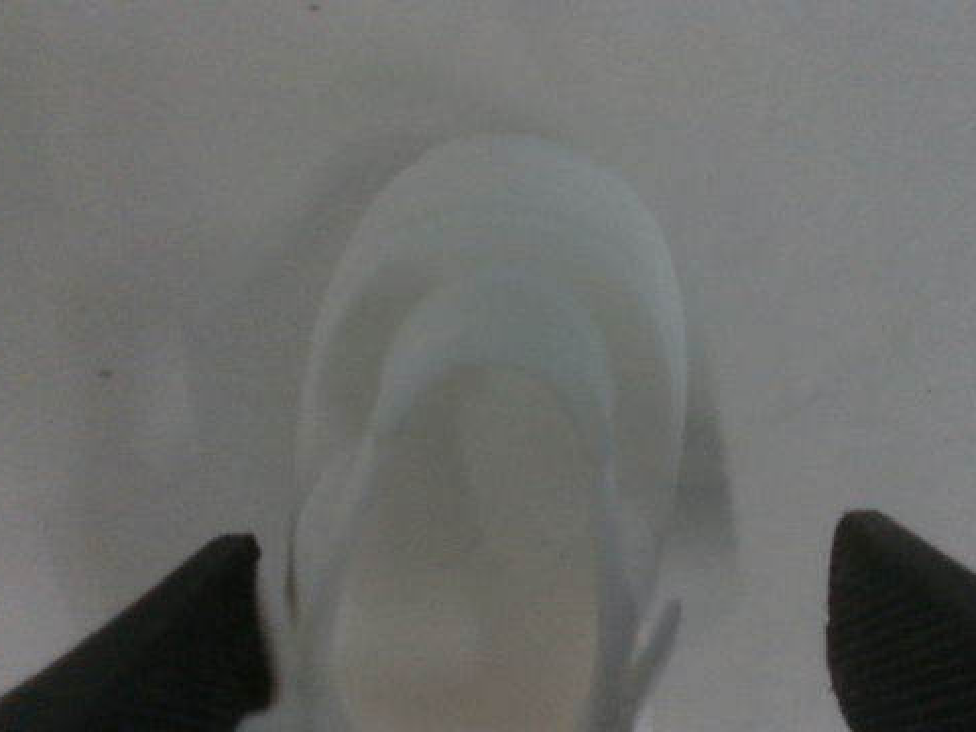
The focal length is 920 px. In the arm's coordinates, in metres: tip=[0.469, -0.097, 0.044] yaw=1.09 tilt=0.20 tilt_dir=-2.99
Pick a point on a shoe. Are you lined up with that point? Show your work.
Shoe: pixel (493, 468)
Spot straight below the gripper: (573, 536)
Offset right in the image ≈ -0.011 m
Offset up in the image ≈ 0.011 m
Image right, in the arm's axes = (cos(yaw), sin(yaw)) = (cos(1.09), sin(1.09)) = (0.462, 0.887)
Image up, in the arm's axes = (-sin(yaw), cos(yaw)) = (-0.887, 0.462)
Move = offset right × image right + offset up × image up = -0.011 × (0.462, 0.887) + 0.011 × (-0.887, 0.462) = (-0.015, -0.005) m
Target = tip + move = (0.469, -0.097) + (-0.015, -0.005) = (0.454, -0.102) m
Length of the move = √((-0.015)² + (-0.005)²) = 0.016 m
Lined up (within 0.02 m)? 0.016 < 0.02, so yes
